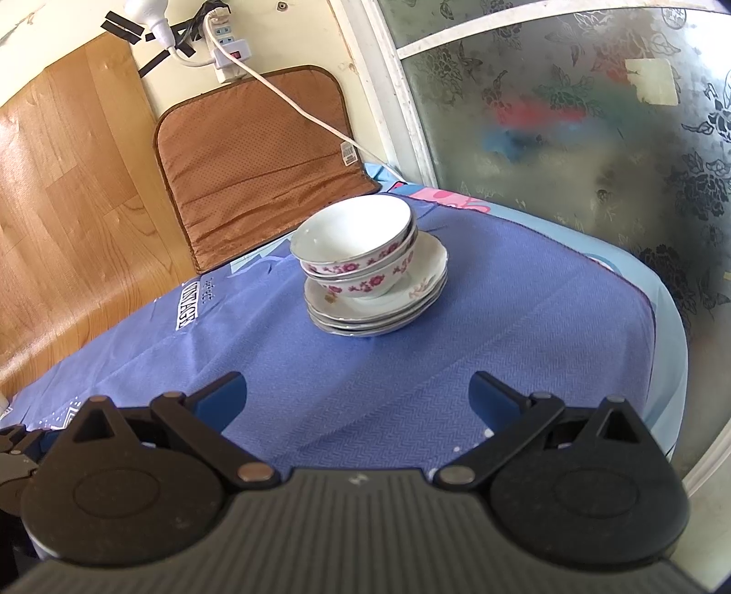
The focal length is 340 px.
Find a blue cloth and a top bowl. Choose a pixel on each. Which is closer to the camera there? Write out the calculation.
Blue cloth: at (526, 310), depth: about 20.7 cm
Top bowl: at (356, 231), depth: about 26.1 cm
Compare the depths: 20.7 < 26.1
Answer: blue cloth
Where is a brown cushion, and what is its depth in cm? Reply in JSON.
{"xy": [247, 167], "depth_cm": 57.8}
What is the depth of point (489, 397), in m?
0.104
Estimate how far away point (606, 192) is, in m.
0.342
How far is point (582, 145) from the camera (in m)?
0.337
